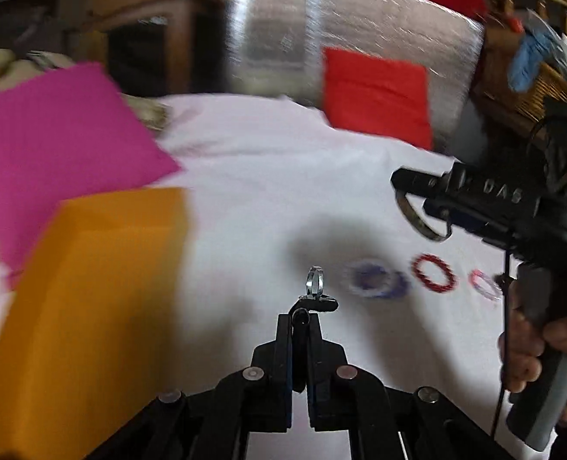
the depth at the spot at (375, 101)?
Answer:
Looks like 31.1 inches.
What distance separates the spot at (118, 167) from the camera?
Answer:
Maybe 15.1 inches.
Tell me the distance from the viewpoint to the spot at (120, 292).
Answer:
It's 10.1 inches away.
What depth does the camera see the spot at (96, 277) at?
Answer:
I'd estimate 10.5 inches.
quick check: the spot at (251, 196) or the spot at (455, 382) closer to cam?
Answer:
The closer one is the spot at (455, 382).
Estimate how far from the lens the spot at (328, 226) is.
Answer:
It's 14.6 inches away.
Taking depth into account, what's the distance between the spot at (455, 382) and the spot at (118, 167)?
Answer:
About 22.0 inches.
